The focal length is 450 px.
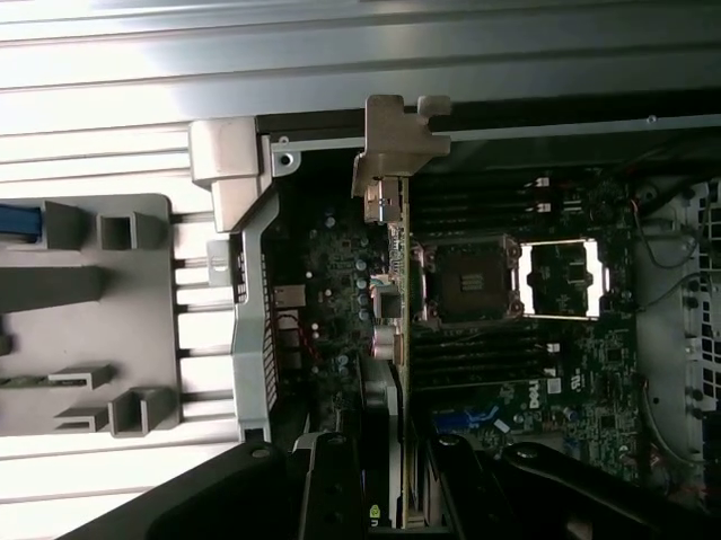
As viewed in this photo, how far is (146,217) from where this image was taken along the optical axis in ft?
1.185

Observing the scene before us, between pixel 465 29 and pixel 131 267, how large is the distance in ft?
1.172

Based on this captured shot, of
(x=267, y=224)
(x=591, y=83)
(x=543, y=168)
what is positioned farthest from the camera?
(x=591, y=83)

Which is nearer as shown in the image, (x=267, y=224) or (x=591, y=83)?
(x=267, y=224)

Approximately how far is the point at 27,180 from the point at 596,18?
51.9 centimetres

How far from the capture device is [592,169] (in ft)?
1.229

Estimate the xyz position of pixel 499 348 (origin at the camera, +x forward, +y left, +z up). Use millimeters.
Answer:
(375, -117, -67)

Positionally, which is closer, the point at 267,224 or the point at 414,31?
the point at 267,224

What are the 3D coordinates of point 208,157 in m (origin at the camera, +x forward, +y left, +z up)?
(0.222, 0.076, 0.056)

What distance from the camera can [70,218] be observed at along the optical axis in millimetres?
369

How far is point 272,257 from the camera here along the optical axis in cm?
37.1

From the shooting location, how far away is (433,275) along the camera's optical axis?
1.221 feet

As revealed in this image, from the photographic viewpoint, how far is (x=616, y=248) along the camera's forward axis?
38.0 centimetres

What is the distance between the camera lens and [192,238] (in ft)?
1.274

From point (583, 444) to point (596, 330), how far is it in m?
0.101

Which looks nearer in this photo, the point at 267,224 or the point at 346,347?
the point at 267,224

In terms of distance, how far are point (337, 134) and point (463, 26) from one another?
9.48 inches

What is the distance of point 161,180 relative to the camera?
38.6cm

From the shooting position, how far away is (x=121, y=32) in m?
0.383

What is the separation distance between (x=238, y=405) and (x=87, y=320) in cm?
24.0

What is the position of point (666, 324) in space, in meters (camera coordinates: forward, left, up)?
(0.398, -0.276, -0.049)

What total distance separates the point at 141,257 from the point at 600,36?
446mm

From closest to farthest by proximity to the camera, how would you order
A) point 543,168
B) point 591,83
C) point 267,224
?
point 267,224
point 543,168
point 591,83
